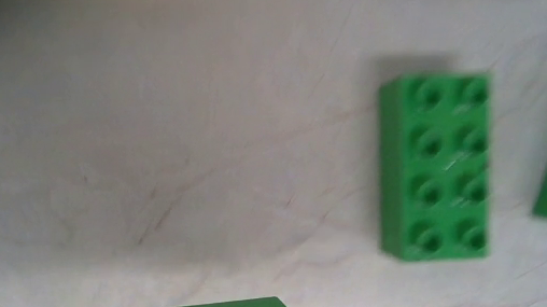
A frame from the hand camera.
Along its longest axis, how long is the longer green lego seen at x=434, y=113? Tell me briefly.

Roughly 2.4in at its longest.

